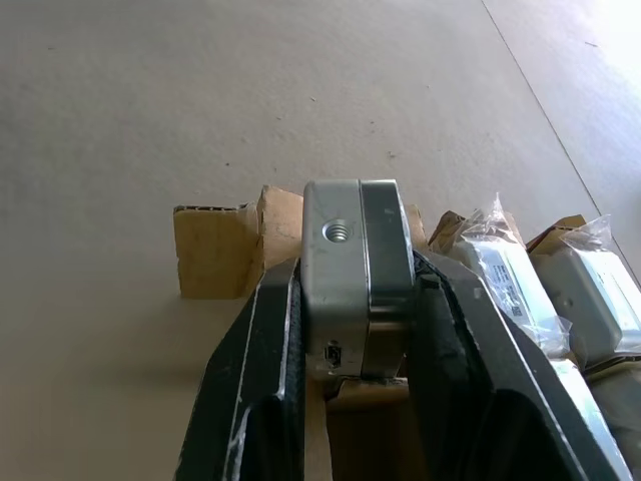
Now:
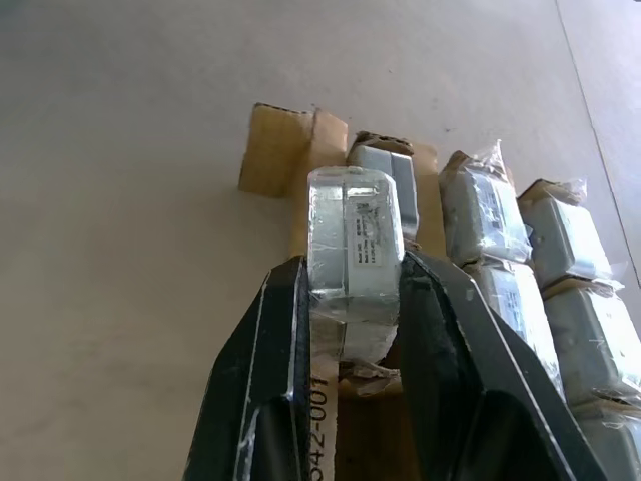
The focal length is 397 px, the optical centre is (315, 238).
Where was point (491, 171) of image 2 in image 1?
[494, 232]
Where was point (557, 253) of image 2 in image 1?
[596, 325]
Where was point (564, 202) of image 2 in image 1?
[586, 250]
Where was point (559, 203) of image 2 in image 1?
[582, 254]
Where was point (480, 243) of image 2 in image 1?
hidden
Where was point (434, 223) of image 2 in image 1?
hidden
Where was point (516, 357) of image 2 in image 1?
on the gripper
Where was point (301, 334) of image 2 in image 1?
on the gripper
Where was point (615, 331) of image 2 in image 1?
out of view
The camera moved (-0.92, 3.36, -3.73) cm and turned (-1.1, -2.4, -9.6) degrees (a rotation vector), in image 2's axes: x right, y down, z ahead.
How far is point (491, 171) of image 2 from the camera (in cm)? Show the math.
Same point in image 1: (494, 232)
Lens distortion: small
Without the rotation = (494, 232) rotated by (1.1, 2.4, 9.6) degrees = (513, 256)
Disparity in y = 256 − 171 = 85 px
Pixels from centre = 256 − 238 = 18 px
Depth = (focal length × move down − pixels from centre × move ahead) ÷ disparity = (397 × 3.36 − 18 × (-3.73)) ÷ 85 = (1333.92 − (-67.14)) ÷ 85 = 1401.06 ÷ 85 = 16.5 cm
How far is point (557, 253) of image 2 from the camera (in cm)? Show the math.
Same point in image 1: (596, 325)
Lens distortion: small
Without the rotation = (596, 325) rotated by (1.1, 2.4, 9.6) degrees = (602, 368)
Disparity in y = 368 − 253 = 115 px
Pixels from centre = 368 − 238 = 130 px
Depth = (focal length × move down − pixels from centre × move ahead) ÷ disparity = (397 × 3.36 − 130 × (-3.73)) ÷ 115 = (1333.92 − (-484.9)) ÷ 115 = 1818.82 ÷ 115 = 15.8 cm
